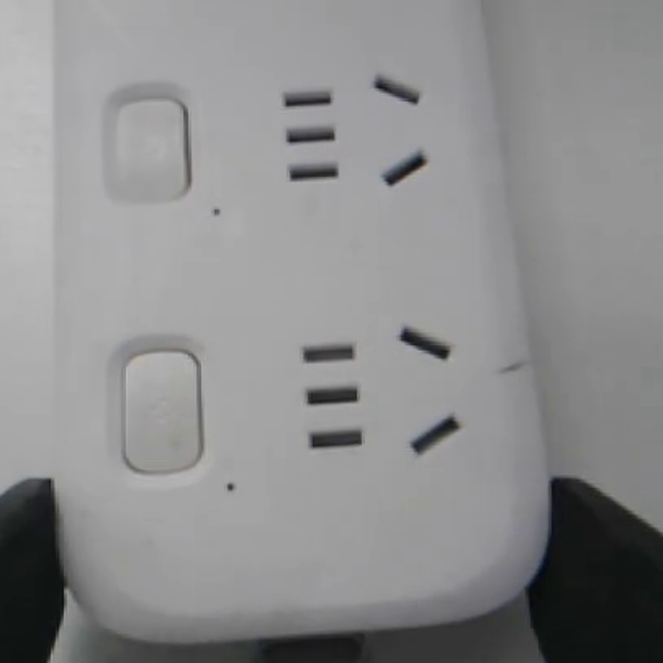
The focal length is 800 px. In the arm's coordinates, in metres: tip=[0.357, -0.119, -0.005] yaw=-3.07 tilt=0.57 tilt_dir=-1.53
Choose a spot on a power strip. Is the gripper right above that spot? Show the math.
Power strip: at (302, 451)
Where the gripper would land: (307, 571)
Offset right in the picture ≈ -0.001 m
Offset up in the picture ≈ 0.017 m
Picture right, in the arm's axes = (cos(yaw), sin(yaw)) = (cos(-3.07), sin(-3.07)) = (-0.997, -0.072)
Picture up, in the arm's axes = (-sin(yaw), cos(yaw)) = (0.072, -0.997)
Move = offset right × picture right + offset up × picture up = -0.001 × (-0.997, -0.072) + 0.017 × (0.072, -0.997) = (0.002, -0.017) m
Goal = tip + move = (0.357, -0.119) + (0.002, -0.017) = (0.359, -0.136) m
Distance to move = √(0.002² + (-0.017)²) = 0.017 m
Lined up (within 0.02 m)? 0.017 < 0.02, so yes
